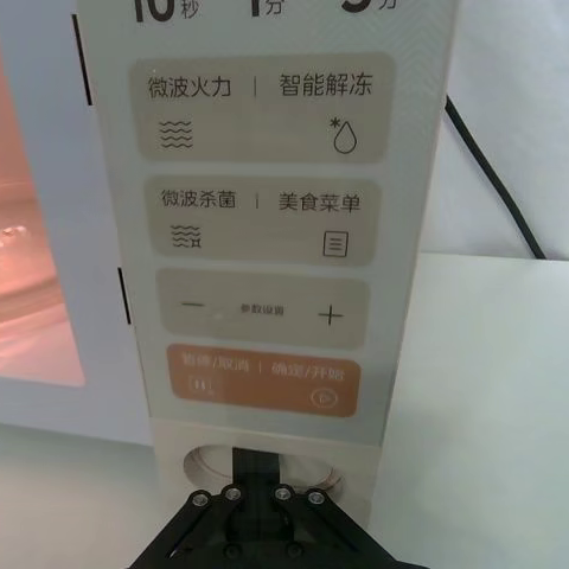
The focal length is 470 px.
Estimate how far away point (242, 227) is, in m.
0.119
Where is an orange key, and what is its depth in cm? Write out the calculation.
Pixel: (261, 382)
Opposite edges: (169, 372), (358, 389)
Size in the image = √((358 − 169)² + (389 − 372)²) = 190 px
Physical size ≈ 5.9 cm
Depth = focal length × physical size ÷ size in the image = 470 × 5.9 ÷ 190 = 14.6 cm
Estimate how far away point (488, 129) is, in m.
0.356
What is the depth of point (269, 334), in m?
0.134
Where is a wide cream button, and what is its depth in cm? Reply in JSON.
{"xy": [326, 473], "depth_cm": 16.0}
